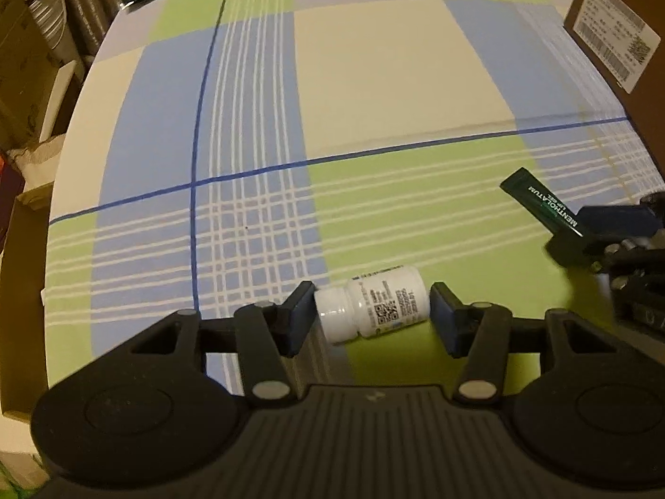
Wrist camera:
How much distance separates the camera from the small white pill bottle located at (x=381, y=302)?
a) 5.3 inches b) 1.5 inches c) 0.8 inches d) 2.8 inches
a) 5.3 inches
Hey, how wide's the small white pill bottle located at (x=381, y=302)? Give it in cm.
2.5 centimeters
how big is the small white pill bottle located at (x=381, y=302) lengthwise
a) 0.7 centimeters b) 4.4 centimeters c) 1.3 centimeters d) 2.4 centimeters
b) 4.4 centimeters
